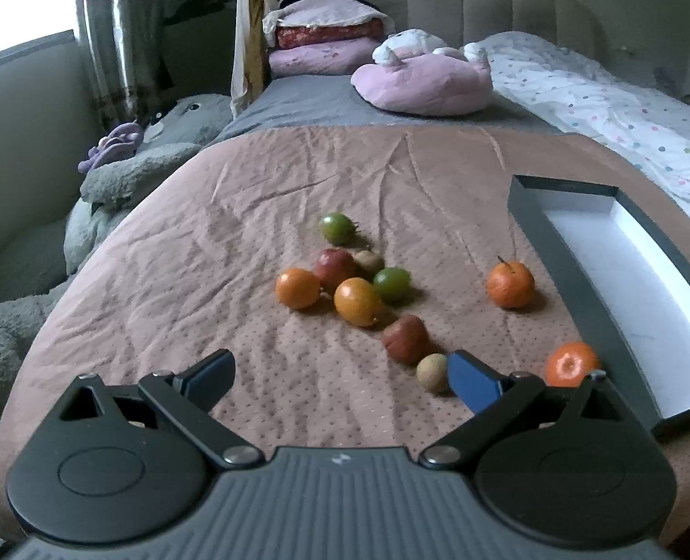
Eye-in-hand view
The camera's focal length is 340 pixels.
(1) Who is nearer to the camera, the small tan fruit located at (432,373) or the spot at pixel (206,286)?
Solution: the small tan fruit located at (432,373)
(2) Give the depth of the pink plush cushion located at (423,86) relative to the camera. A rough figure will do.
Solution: around 23 in
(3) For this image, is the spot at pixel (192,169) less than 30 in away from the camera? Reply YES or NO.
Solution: YES
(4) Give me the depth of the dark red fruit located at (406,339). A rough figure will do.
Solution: around 8 in
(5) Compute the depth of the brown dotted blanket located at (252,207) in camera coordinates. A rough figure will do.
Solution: around 15 in
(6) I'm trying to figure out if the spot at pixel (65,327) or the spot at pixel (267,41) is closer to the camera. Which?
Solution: the spot at pixel (65,327)
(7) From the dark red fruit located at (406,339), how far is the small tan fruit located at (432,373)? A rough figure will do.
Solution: around 1 in
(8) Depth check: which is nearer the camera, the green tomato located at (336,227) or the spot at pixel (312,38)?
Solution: the green tomato located at (336,227)
